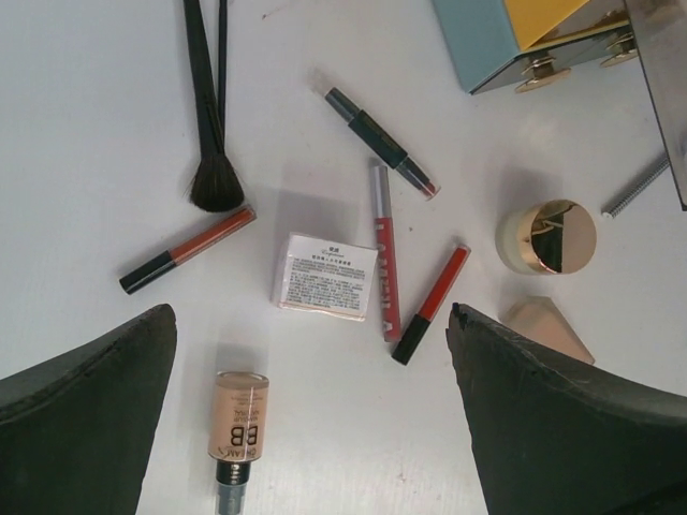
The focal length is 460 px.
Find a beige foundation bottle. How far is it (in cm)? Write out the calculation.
Pixel: (242, 386)
Edge pixels: (210, 440), (262, 446)
Size in the image = sqrt((262 - 210)**2 + (446 - 440)**2) = 52 px
Real size ~ 3.4 cm
Depth = focal length * real size / size in the image = 460 * 3.4 / 52 = 30.1 cm
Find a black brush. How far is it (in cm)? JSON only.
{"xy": [217, 192], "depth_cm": 31.9}
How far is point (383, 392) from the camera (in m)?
0.352
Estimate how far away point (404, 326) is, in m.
0.356
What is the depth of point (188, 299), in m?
0.329
